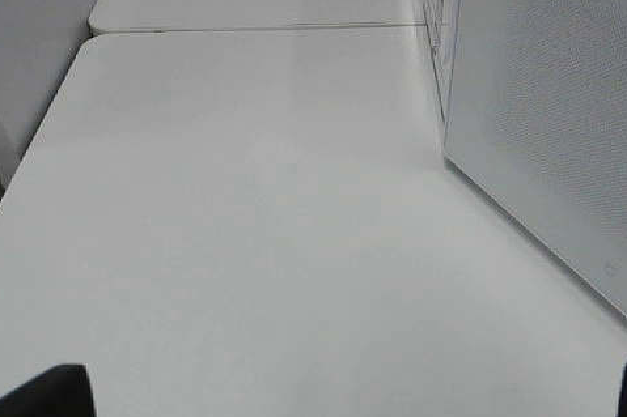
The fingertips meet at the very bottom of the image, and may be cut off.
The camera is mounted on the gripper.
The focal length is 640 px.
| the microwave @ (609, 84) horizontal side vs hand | Right |
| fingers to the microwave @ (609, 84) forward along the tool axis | 21 cm |
